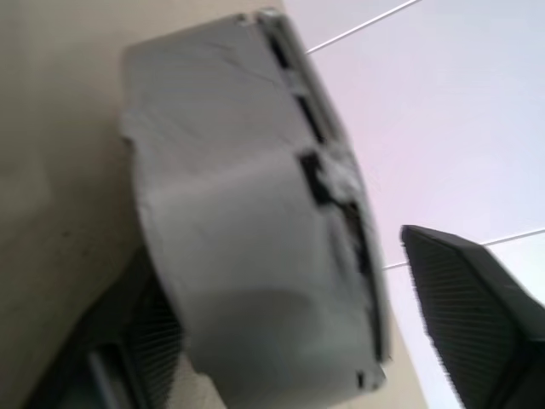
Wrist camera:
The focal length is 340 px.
Where along the depth axis is the motor housing at [247, 222], counting from the camera? Spell it out.
Answer: Six centimetres.
What's the z-distance of the surface at [222, 395] from the camera? Spell it out.
Answer: Seven centimetres.
Does the surface at [261, 319] fall at a range of less than 3 centimetres from the camera?
Answer: No.
Estimate the distance from the camera to the surface at [335, 271]. Spell it out.
Answer: Six centimetres.
camera to the surface at [266, 85] distance pls
Spell it out.
Answer: Seven centimetres.
distance camera the surface at [313, 76]
Spell it out.
Answer: Seven centimetres.
